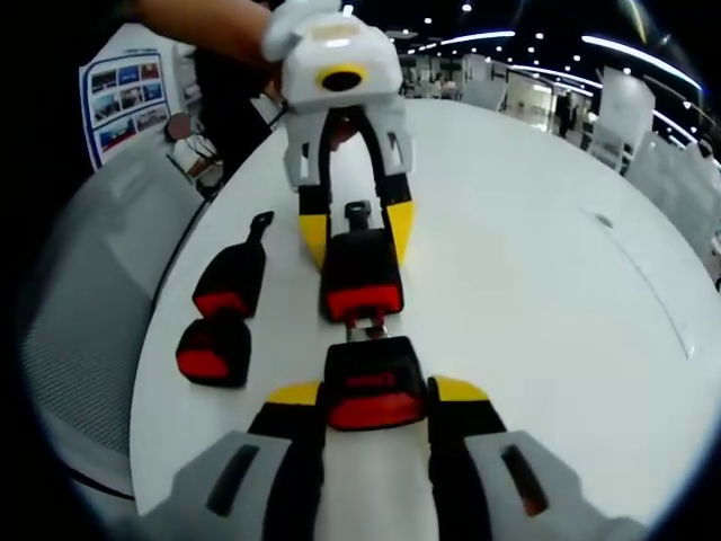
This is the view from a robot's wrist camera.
camera to the point at (539, 225) distance pls
(Unit: centimeters) -> 22.0 centimeters
camera to the point at (533, 417) distance pls
(Unit: centimeters) -> 9.8 centimeters
camera to the point at (499, 378) distance pls
(Unit: centimeters) -> 12.1 centimeters
